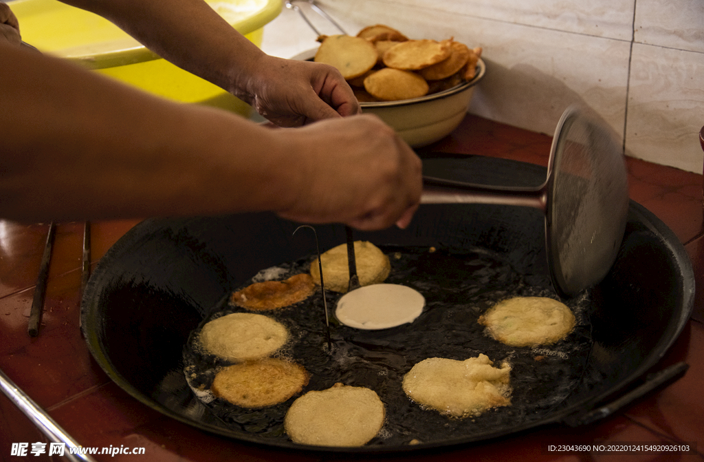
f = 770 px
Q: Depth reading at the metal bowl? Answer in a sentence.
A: The picture puts the metal bowl at a depth of 101.3 cm.
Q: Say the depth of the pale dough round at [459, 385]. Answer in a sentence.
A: The distance between the lens and the pale dough round at [459, 385] is 70.9 cm.
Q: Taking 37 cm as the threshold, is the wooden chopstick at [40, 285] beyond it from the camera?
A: Yep.
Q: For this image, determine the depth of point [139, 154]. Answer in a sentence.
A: In camera coordinates, point [139, 154] has a depth of 48.5 cm.
